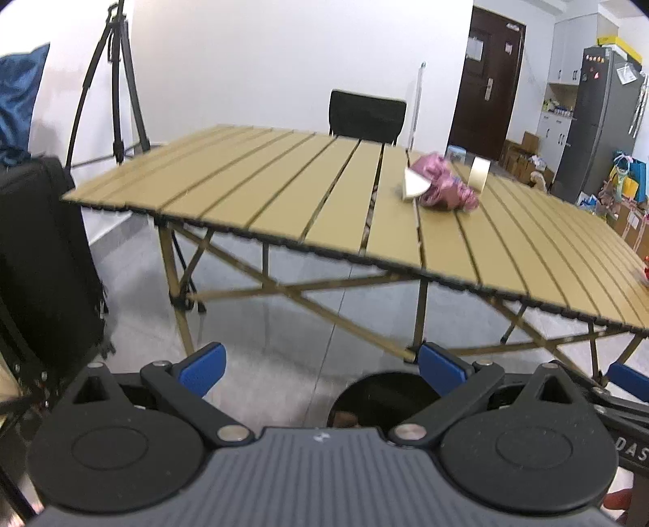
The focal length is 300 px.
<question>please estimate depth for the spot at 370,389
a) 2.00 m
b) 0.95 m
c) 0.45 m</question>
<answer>c) 0.45 m</answer>
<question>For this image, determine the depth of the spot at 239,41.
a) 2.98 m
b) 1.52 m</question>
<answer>b) 1.52 m</answer>
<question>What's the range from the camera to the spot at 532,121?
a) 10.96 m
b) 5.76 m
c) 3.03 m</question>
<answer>c) 3.03 m</answer>
